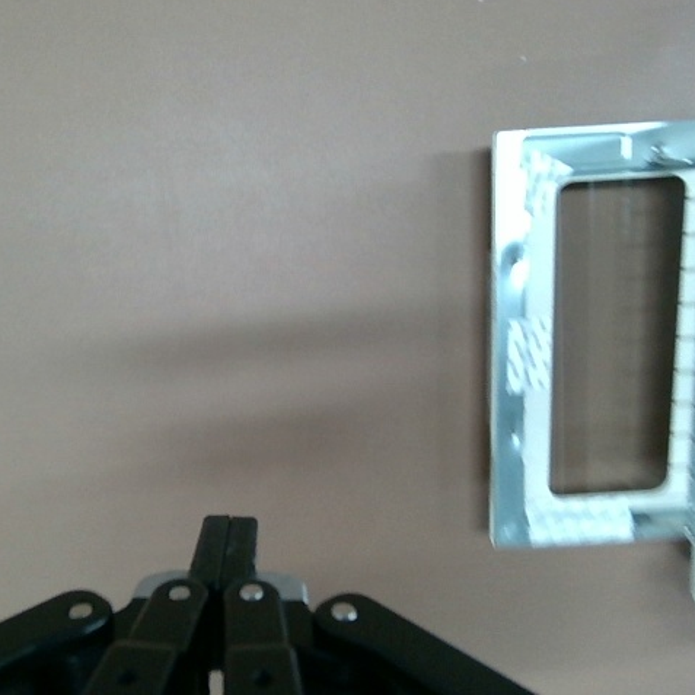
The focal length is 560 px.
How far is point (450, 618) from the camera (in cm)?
45.6
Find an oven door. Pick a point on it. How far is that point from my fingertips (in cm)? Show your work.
Where the fingertips would meet: at (237, 539), depth ≈ 15.5 cm
Oven door: at (517, 347), depth ≈ 38.6 cm
Forward = object depth − fingertip depth = 38.6 − 15.5 = 23.1 cm
Right of the fingertips ≈ 17.8 cm
Down from the fingertips ≈ -5.3 cm
Total distance = √(forward² + right² + down²) = √(23.1² + 17.8² + (-5.3)²) = 29.6 cm
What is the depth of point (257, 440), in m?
0.42
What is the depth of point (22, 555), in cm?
43.0
